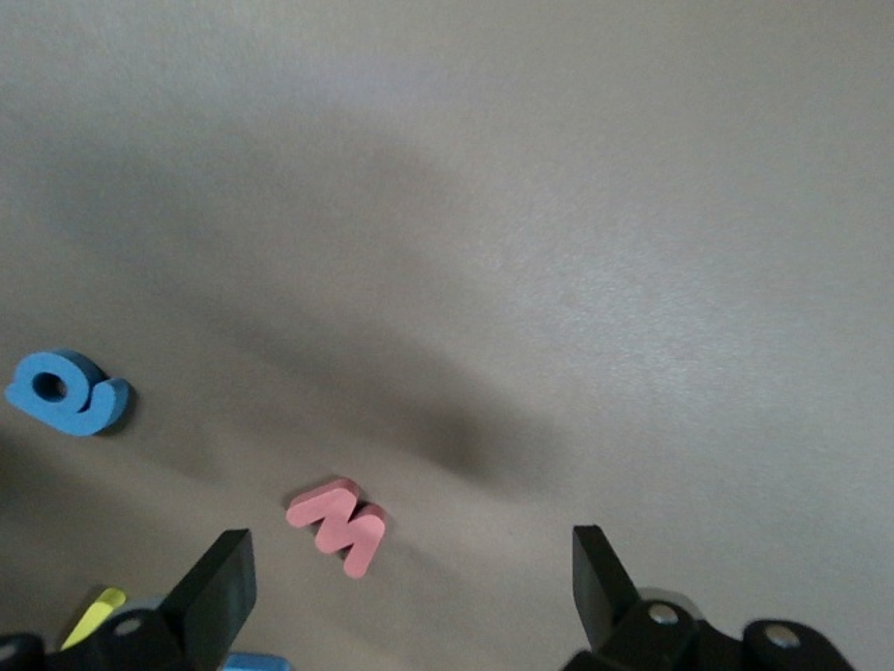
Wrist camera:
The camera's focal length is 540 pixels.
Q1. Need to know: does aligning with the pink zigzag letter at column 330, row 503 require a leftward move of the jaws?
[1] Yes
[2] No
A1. [1]

